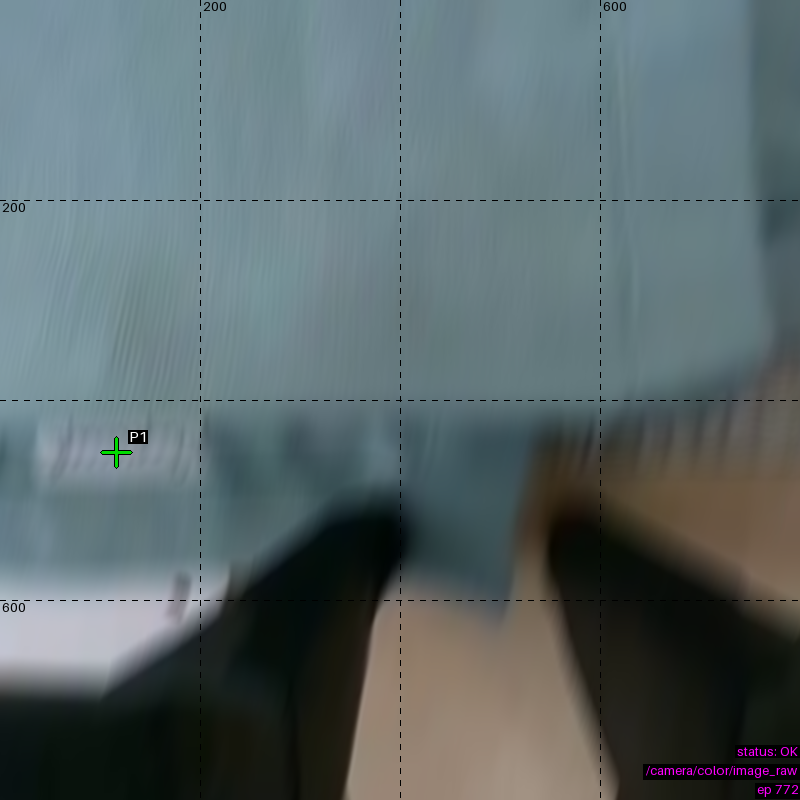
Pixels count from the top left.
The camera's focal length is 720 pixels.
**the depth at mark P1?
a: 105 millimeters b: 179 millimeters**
a

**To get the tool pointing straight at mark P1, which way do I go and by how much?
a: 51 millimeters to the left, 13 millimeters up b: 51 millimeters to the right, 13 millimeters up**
a

